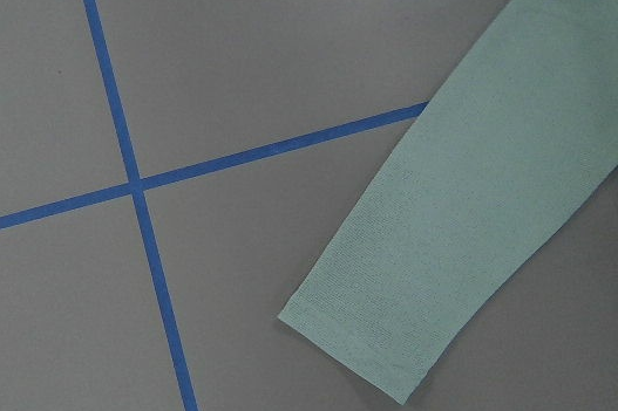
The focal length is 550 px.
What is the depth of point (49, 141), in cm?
45.6
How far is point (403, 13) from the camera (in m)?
0.46
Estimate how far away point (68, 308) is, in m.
0.44
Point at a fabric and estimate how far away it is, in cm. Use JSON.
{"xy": [513, 144], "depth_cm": 44.1}
